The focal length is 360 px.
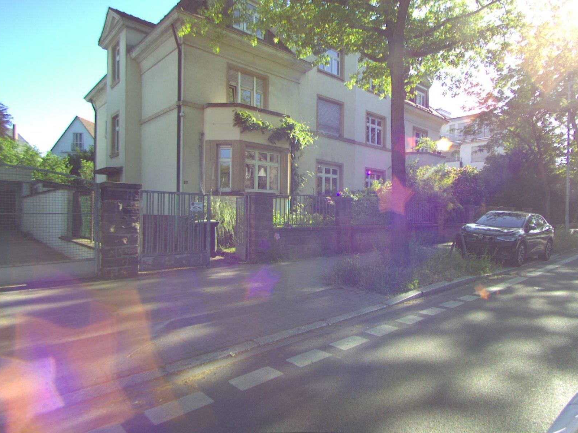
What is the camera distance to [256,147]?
13991 millimetres

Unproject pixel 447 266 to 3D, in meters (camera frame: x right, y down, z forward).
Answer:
(3.76, 1.13, 8.36)

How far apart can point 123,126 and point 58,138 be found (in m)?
47.0

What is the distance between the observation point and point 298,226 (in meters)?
10.2

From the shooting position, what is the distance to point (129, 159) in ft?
53.0

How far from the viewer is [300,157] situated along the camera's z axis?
56.0ft

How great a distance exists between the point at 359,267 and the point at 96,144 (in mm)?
20509

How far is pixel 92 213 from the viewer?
856cm

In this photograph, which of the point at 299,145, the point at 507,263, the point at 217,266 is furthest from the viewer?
the point at 299,145

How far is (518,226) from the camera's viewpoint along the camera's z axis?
34.3 ft

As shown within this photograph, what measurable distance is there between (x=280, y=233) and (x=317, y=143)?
907 centimetres

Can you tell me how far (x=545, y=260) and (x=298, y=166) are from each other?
33.4 ft

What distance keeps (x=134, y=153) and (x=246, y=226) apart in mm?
9491

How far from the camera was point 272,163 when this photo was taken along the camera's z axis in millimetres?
14647

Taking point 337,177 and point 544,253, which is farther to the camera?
point 337,177

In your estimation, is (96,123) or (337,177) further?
(96,123)

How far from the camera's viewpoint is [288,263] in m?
9.03

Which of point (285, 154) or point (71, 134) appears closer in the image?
point (285, 154)

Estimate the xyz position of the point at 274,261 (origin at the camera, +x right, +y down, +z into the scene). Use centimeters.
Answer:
(-37, 113, 936)

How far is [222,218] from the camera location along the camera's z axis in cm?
1243

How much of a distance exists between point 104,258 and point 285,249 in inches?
177

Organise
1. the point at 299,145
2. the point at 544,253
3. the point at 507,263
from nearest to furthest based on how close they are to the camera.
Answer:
the point at 507,263 → the point at 544,253 → the point at 299,145

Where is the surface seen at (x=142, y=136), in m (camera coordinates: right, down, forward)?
(-6.57, -3.45, 16.33)
